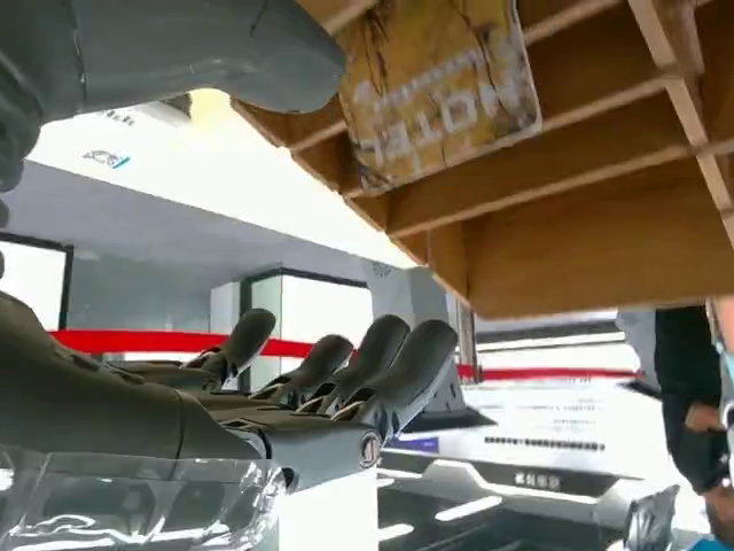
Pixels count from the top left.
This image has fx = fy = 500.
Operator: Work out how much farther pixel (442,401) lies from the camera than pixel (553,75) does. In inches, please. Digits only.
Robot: 53.2
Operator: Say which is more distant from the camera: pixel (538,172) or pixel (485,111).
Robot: pixel (538,172)
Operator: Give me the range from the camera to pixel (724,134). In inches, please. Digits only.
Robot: 5.1
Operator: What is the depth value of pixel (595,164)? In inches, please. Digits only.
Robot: 5.7
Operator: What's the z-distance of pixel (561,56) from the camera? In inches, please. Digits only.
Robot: 5.3
